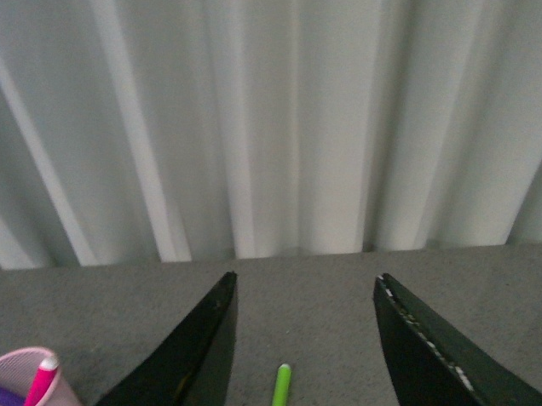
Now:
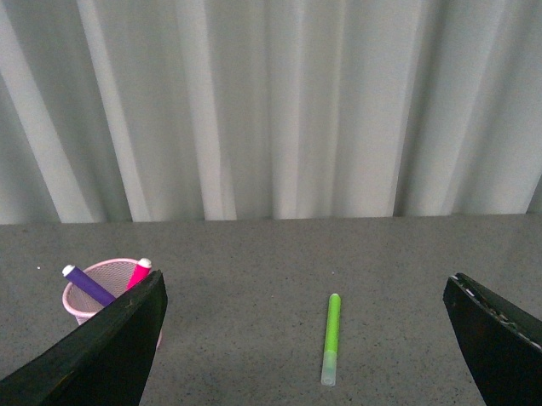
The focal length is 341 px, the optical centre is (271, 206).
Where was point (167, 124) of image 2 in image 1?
[106, 163]
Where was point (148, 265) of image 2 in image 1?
[52, 366]
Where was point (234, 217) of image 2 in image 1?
[189, 258]
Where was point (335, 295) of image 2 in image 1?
[284, 367]
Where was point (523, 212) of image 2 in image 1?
[503, 242]
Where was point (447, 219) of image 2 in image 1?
[420, 254]
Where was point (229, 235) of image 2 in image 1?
[181, 282]
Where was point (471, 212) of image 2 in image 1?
[448, 242]
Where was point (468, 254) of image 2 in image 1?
[438, 302]
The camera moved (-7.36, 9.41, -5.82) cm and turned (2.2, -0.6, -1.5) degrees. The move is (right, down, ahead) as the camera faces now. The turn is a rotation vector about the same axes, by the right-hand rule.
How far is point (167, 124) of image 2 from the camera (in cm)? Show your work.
Same point in image 1: (106, 163)
Lens distortion: small
With the camera's turn undone = (106, 163) rotated by (-2.2, 0.6, 1.5) degrees = (112, 172)
Shift in x = 112 - 167 = -55 px
Pixels from centre = 112 - 271 = -159 px
Depth = (focal length * move right - pixels from centre * move ahead) / shift = (341 * (-7.36) - (-159) * (-5.82)) / (-55) = (-2509.76 - 925.38) / (-55) = -3435.14 / (-55) = 62.5 cm
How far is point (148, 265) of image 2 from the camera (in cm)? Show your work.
Same point in image 1: (52, 366)
Lens distortion: small
With the camera's turn undone = (52, 366) rotated by (-2.2, 0.6, 1.5) degrees = (49, 375)
Shift in y = 375 - 265 = 110 px
Pixels from centre = 375 - 206 = 169 px
Depth = (focal length * move down - pixels from centre * move ahead) / shift = (341 * 9.41 - 169 * (-5.82)) / 110 = (3208.81 - (-983.58)) / 110 = 4192.39 / 110 = 38.1 cm
